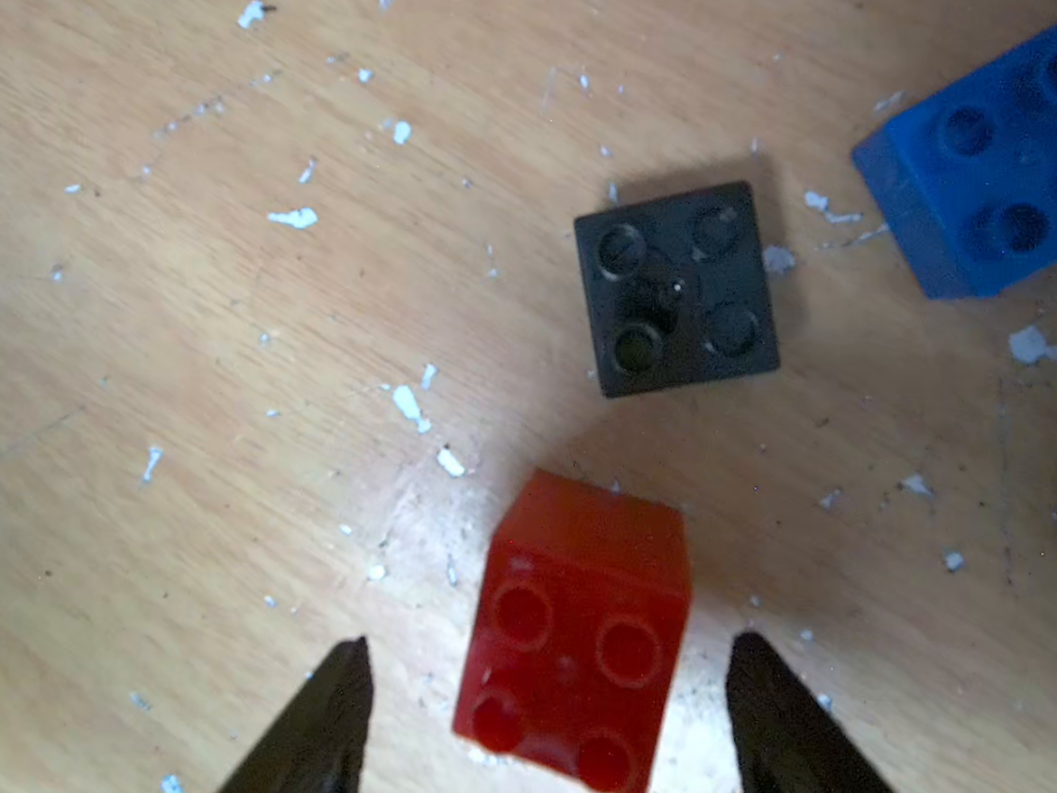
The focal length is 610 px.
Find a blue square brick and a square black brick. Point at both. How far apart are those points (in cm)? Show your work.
Blue square brick: at (1012, 170), depth ~ 9.8 cm
Square black brick: at (675, 282), depth ~ 10.5 cm
Difference across the image ~ 5.5 cm
Depth difference = 10.5 - 9.8 = 0.7 cm
Distance = sqrt(difference across the image**2 + depth difference**2) = sqrt(5.5**2 + 0.7**2) = 5.5 cm
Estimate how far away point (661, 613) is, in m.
0.089
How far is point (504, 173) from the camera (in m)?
0.130
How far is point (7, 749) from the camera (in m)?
0.155
